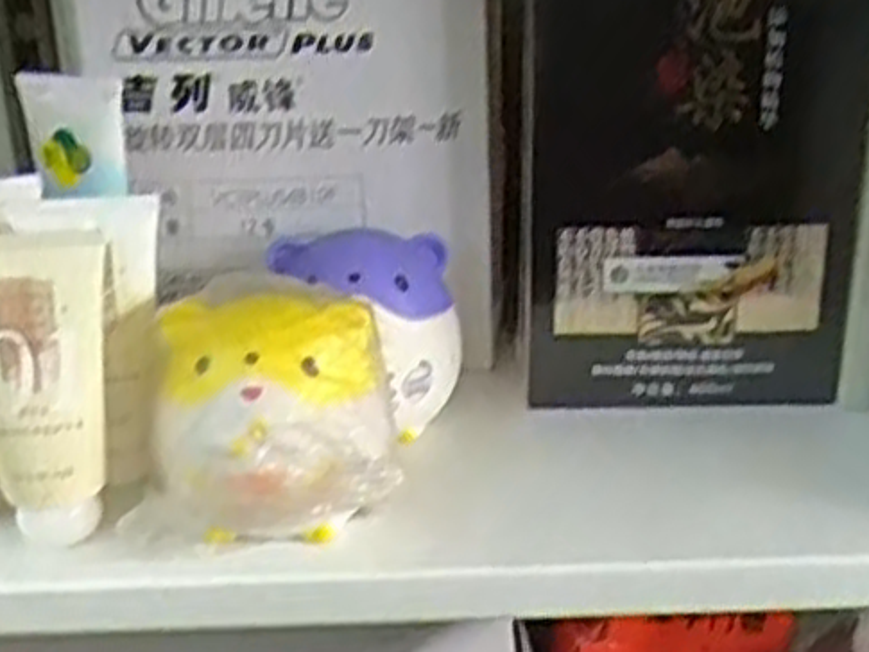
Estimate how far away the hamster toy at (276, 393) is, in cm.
41.1
